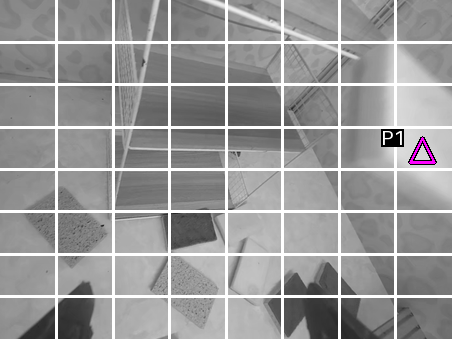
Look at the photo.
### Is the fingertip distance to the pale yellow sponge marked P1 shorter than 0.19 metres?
Yes

